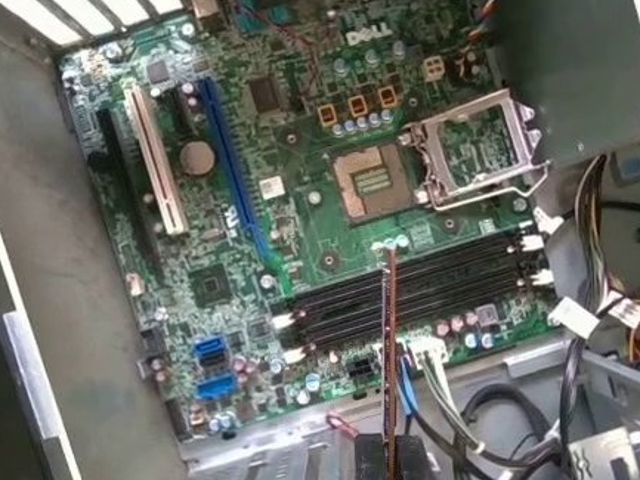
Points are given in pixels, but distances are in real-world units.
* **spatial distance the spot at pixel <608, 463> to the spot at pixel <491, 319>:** 9.9 cm.
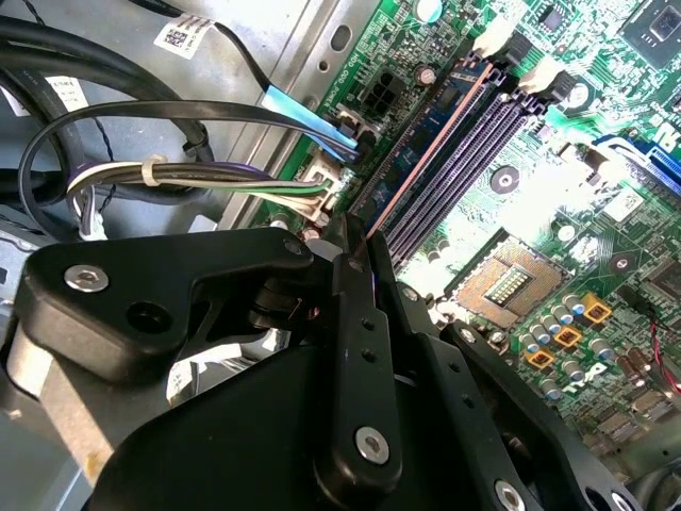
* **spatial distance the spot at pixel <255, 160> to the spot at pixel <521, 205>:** 11.6 cm.
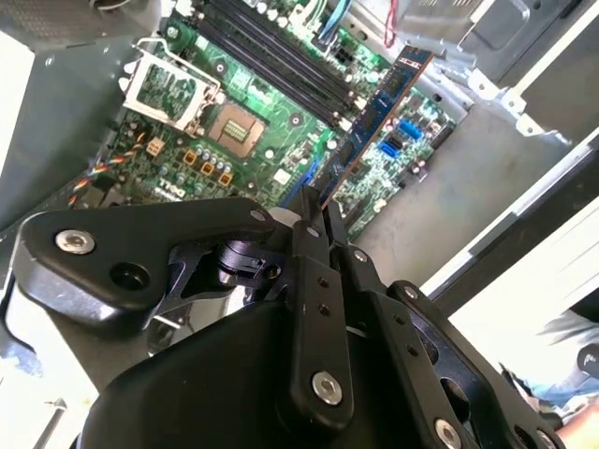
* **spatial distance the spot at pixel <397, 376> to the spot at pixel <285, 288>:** 3.6 cm.
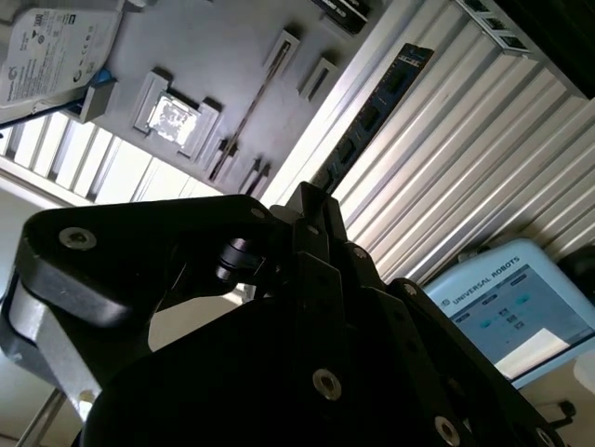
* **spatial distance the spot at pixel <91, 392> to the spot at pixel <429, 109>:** 33.4 cm.
